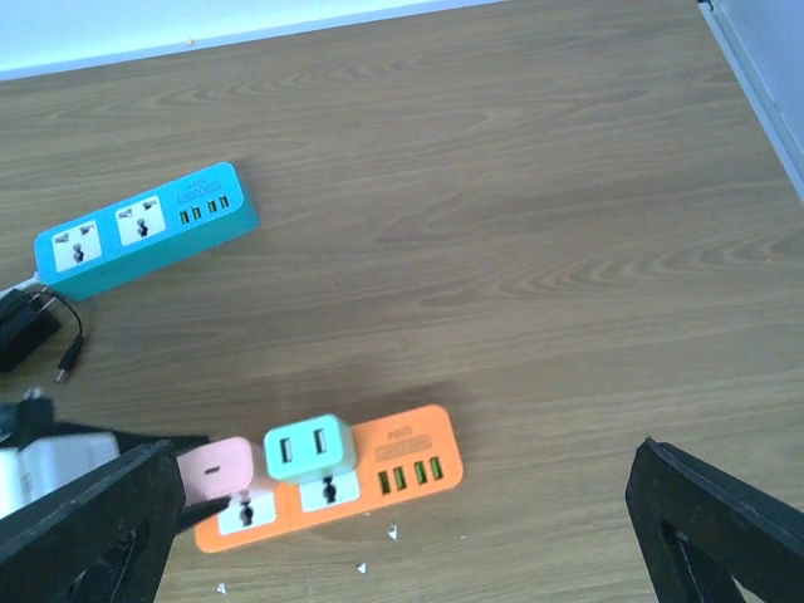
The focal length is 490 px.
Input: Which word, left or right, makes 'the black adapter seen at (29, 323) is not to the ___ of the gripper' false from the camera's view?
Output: left
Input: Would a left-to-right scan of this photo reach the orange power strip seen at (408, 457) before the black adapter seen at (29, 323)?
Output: no
